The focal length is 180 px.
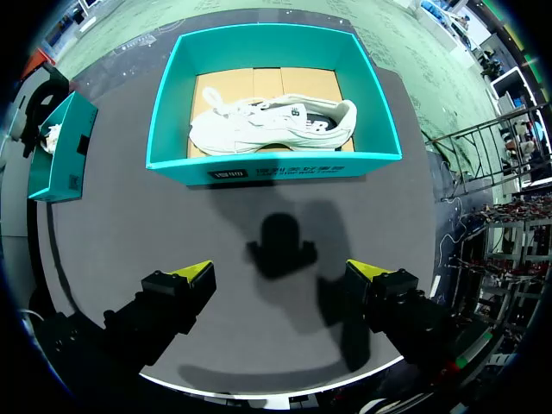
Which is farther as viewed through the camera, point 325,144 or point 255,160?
point 325,144

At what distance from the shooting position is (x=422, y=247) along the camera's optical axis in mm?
370

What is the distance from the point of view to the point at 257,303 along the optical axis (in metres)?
0.323

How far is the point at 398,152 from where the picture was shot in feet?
0.745

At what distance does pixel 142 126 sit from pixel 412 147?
2.328 ft

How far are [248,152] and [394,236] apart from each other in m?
0.368

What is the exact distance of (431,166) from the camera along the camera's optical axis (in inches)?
49.56

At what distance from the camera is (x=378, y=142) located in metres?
0.276

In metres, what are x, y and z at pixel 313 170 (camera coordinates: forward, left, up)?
(0.284, -0.053, 0.045)

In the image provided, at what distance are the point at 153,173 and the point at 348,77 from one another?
0.481m

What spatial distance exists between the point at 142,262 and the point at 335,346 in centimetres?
49.6

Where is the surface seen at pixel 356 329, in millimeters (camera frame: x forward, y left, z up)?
(334, -187, -318)

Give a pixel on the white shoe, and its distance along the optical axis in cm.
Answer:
(271, 124), 24.7 cm

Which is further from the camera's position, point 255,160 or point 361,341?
point 361,341

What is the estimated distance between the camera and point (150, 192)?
32.3cm

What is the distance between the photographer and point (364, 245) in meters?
0.354

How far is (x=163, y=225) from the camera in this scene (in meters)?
0.320

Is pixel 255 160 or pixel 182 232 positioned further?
pixel 182 232
